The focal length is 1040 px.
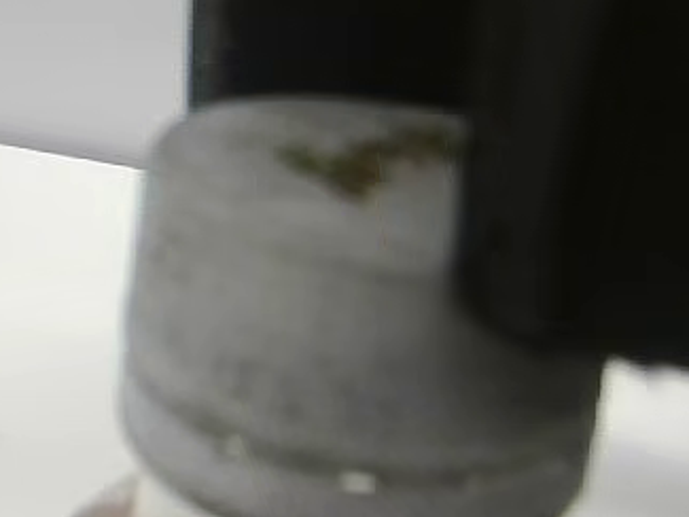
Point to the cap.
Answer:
[355, 321]

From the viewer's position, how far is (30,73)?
2.370ft

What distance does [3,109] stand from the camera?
2.423 feet

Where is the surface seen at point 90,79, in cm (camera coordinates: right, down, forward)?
(-17.5, -12.4, 71.4)

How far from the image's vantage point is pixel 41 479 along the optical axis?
0.366m

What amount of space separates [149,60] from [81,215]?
134 mm

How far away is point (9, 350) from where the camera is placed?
455 mm

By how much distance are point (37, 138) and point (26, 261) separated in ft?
0.708

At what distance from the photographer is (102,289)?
0.528 m

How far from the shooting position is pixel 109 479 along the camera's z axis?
0.371 m

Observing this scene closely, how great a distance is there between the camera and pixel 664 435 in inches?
17.86

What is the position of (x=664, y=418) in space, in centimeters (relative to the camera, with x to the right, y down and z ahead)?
(13.8, 7.0, 46.8)

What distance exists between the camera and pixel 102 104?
0.719 meters
